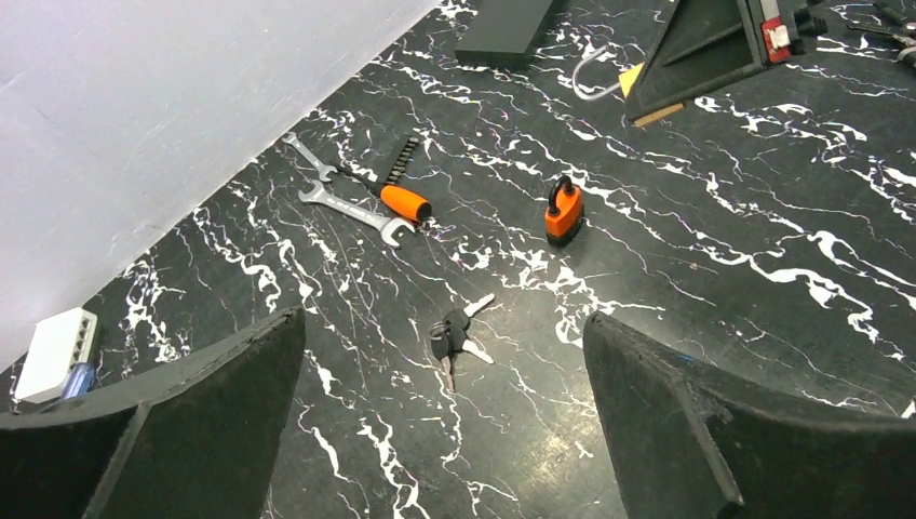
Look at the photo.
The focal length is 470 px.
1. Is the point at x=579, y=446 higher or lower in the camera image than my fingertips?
lower
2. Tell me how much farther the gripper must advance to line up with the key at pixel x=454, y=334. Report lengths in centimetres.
14.3
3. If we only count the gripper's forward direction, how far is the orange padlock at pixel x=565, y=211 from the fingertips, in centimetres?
22.1
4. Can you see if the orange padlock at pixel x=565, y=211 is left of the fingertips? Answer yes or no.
no
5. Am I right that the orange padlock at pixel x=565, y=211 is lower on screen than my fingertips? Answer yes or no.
no
